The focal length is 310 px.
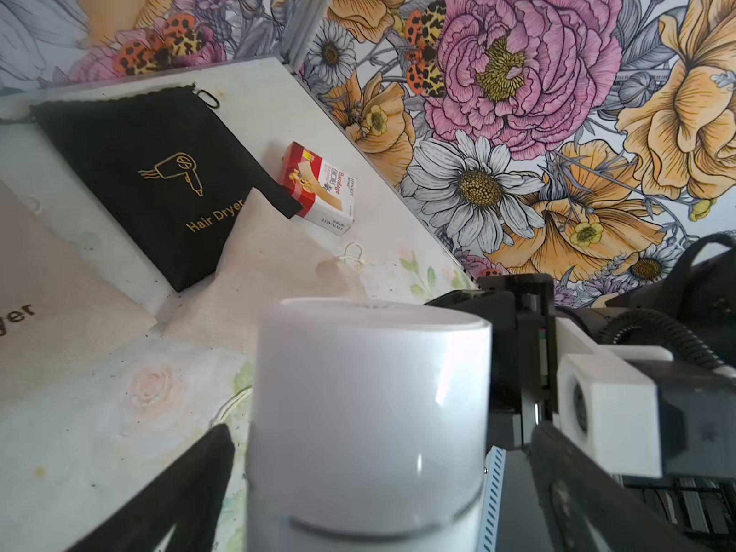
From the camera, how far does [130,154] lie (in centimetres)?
41.0

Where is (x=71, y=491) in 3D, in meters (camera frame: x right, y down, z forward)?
(-0.244, 0.167, 0.276)

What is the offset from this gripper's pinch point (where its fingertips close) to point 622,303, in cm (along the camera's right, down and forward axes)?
(17.4, -2.9, 11.2)

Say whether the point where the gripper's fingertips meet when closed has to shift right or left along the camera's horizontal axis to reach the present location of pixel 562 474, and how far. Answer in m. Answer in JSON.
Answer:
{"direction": "right", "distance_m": 0.045}

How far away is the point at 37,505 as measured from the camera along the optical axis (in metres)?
0.264

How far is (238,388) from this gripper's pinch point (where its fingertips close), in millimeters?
330

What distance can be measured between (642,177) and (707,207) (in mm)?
123

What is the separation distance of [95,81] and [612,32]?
80.2 cm

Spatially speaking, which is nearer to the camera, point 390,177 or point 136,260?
point 136,260

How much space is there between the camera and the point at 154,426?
322mm

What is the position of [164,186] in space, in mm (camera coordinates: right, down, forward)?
(-266, -110, 422)

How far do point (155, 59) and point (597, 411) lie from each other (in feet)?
2.232

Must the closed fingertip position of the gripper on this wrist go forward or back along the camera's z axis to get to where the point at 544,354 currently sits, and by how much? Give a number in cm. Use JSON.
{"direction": "forward", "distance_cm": 8.6}

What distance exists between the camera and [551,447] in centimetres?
8.4

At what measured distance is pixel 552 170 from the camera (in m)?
0.634

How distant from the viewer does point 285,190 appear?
1.596 ft

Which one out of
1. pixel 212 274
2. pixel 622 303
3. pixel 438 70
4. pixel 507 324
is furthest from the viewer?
pixel 438 70

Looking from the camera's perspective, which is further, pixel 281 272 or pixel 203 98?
pixel 203 98

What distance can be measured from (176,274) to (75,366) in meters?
0.128

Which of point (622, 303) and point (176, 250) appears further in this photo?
point (176, 250)

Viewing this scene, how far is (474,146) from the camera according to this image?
26.85 inches

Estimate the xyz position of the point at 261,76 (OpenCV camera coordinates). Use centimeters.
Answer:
(-21.3, -37.6, 62.7)

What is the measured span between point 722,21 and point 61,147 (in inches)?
35.70

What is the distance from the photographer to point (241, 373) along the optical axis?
386 millimetres

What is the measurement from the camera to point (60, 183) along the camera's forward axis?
1.187 ft

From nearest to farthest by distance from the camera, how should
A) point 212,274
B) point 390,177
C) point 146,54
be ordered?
point 212,274 < point 146,54 < point 390,177

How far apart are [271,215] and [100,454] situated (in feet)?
0.926
